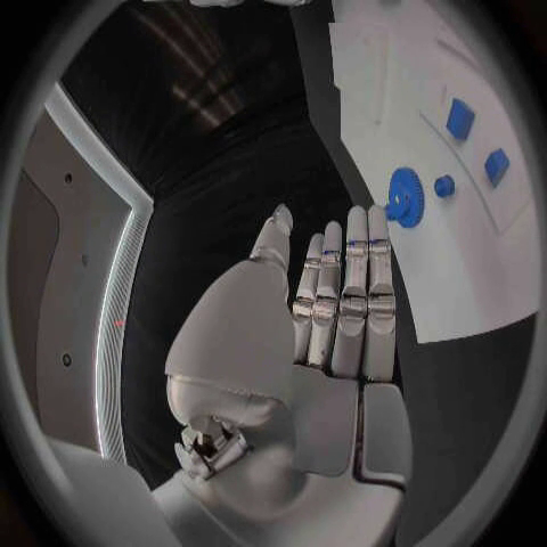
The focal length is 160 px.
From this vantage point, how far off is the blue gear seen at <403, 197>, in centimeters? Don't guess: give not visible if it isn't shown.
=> 13.5 centimeters
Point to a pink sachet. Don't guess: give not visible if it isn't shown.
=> not visible
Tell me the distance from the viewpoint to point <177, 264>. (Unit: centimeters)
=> 95.2 centimeters
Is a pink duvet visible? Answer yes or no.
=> no
